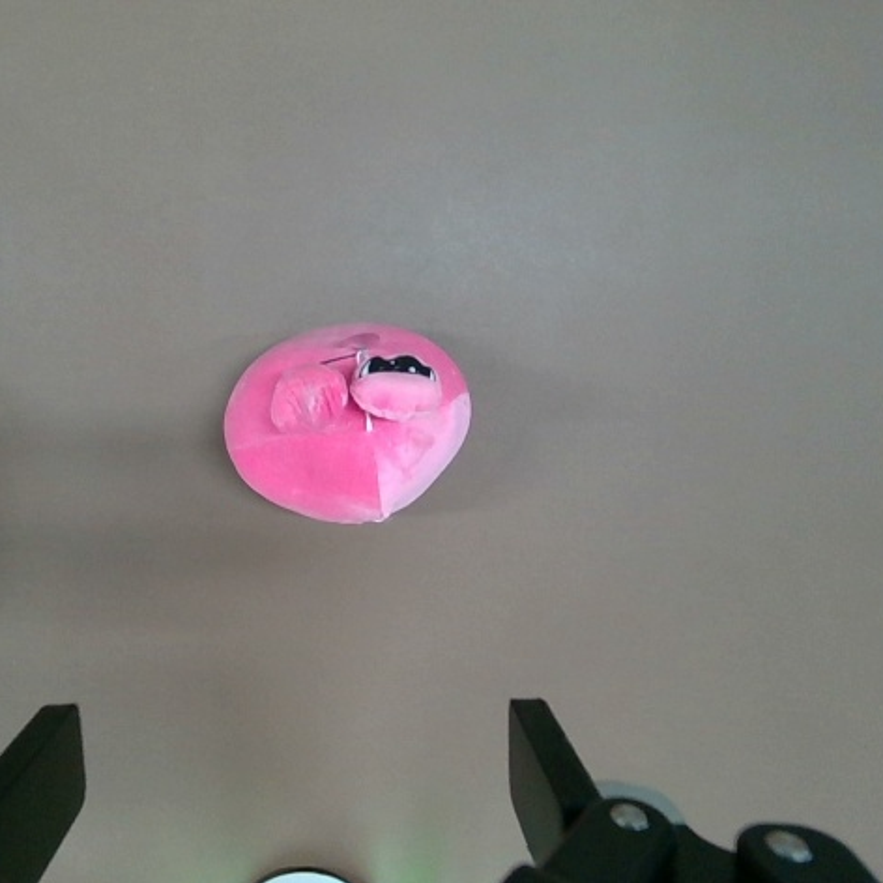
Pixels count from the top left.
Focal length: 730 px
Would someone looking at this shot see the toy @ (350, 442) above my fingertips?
Yep.
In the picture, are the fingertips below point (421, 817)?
Nope.
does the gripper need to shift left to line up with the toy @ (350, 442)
nope
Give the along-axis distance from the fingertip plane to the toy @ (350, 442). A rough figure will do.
About 32 centimeters.
